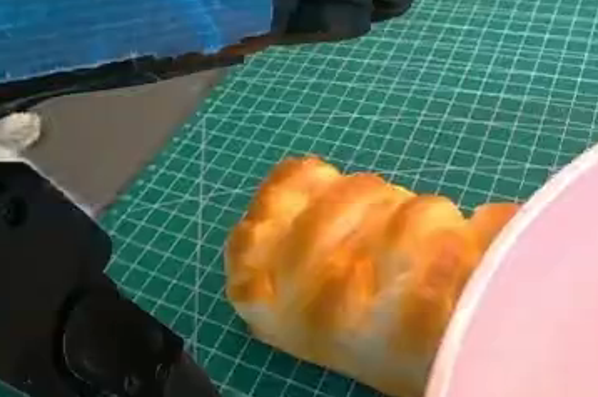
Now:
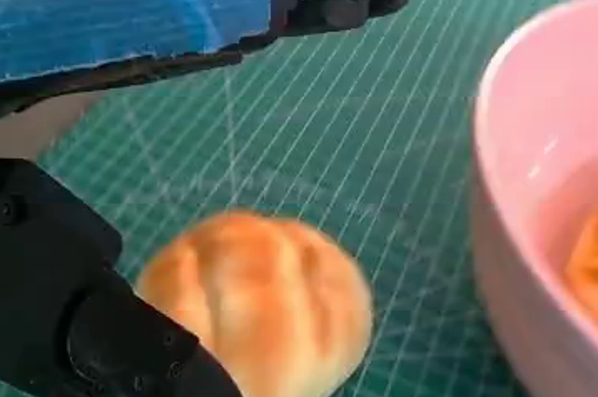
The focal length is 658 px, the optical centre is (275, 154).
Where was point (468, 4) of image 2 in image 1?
[522, 68]
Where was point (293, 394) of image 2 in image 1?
out of view
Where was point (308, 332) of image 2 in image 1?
out of view
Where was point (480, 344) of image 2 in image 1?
out of view
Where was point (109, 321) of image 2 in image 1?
on the gripper
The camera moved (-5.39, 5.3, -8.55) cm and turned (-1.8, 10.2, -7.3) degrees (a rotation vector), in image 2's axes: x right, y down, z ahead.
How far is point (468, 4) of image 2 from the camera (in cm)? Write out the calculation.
Same point in image 1: (522, 68)
Lens distortion: small
Without the rotation = (522, 68) rotated by (1.8, -10.2, 7.3) degrees = (406, 75)
Parallax in y = 75 - 4 = 71 px
Pixels from centre = 75 - 154 = -79 px
Depth = (focal length * move down - pixels from centre * move ahead) / parallax = (658 * 5.3 - (-79) * (-8.55)) / 71 = (3487.4 - 675.45) / 71 = 2811.95 / 71 = 39.6 cm
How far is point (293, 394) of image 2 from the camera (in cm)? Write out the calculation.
Same point in image 1: out of view, so can't triangulate
Depth: about 18.4 cm
